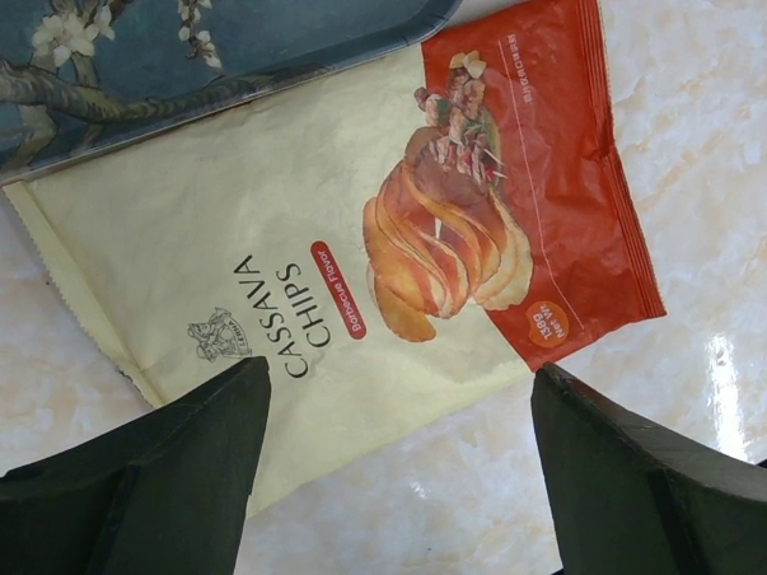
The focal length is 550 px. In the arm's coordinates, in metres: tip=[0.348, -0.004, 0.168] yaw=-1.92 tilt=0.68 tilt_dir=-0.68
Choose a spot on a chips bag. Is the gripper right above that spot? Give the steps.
Chips bag: at (373, 229)
Where the gripper would land: (332, 288)
Offset right in the image ≈ 0.022 m
Offset up in the image ≈ 0.027 m
Image right, in the arm's axes = (cos(yaw), sin(yaw)) = (cos(-1.92), sin(-1.92)) = (-0.342, -0.940)
Image up, in the arm's axes = (-sin(yaw), cos(yaw)) = (0.940, -0.342)
Move = offset right × image right + offset up × image up = 0.022 × (-0.342, -0.940) + 0.027 × (0.940, -0.342) = (0.018, -0.030) m
New position = tip + move = (0.348, -0.004) + (0.018, -0.030) = (0.366, -0.034) m
Length of the move = √(0.018² + (-0.030)²) = 0.035 m
Lined up (within 0.02 m)? 0.035 ≥ 0.02, so no
